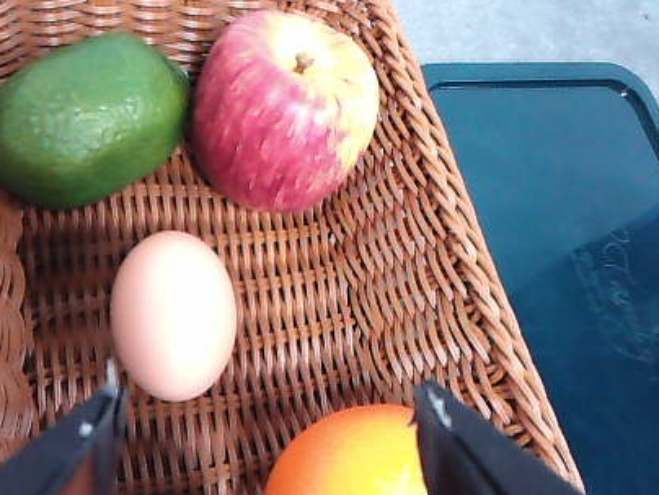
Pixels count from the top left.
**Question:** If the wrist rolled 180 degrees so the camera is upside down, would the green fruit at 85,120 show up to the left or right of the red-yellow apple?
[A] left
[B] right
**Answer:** B

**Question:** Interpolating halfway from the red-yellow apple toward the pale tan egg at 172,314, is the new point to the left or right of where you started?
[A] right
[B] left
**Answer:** B

